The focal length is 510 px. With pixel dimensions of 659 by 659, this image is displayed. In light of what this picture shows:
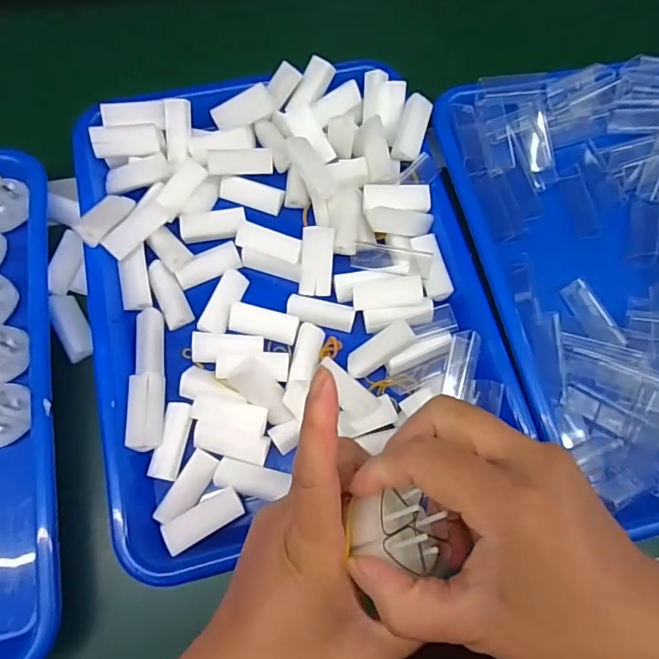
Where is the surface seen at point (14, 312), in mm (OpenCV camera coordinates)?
(-213, -12, 345)

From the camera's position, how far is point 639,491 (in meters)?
0.314

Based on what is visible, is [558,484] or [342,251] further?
[342,251]

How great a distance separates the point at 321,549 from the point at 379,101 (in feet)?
1.029

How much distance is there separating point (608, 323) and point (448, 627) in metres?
0.243

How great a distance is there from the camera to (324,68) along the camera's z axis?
14.84 inches

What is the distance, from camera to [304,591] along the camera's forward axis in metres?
0.202

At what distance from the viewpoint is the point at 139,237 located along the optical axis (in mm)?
348

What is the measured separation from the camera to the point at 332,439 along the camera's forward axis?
7.67 inches

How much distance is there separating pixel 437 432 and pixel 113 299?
23.2cm

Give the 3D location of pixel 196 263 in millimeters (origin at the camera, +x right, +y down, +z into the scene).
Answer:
(-92, -46, 351)

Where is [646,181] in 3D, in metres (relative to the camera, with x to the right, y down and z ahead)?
(0.239, -0.112, 0.385)

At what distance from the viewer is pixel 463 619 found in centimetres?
18.3

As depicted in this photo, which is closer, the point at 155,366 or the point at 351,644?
the point at 351,644

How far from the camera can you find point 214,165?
1.175 ft

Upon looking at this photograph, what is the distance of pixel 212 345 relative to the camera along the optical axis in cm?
32.5

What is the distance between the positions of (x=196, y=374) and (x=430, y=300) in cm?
15.9

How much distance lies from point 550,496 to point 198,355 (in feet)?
0.742

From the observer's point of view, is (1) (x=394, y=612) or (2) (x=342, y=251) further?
(2) (x=342, y=251)

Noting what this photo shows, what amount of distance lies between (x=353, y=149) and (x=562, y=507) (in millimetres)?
290

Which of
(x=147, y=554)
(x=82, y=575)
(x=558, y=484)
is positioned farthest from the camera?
(x=82, y=575)

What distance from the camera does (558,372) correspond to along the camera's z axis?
329 millimetres

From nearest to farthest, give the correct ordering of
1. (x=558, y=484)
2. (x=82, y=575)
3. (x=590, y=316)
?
(x=558, y=484) < (x=82, y=575) < (x=590, y=316)
